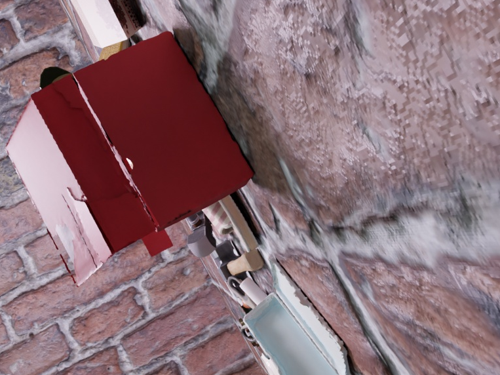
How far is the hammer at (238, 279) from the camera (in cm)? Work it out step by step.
Edges: (227, 239), (257, 304)
Actual size across the view: about 13.3 cm
Apparent size = sqrt((257 - 227)^2 + (304 - 239)^2) = 72 px
Focal length: about 600 px
Depth = focal length * actual size / apparent size = 600 * 13.3 / 72 = 110.8 cm
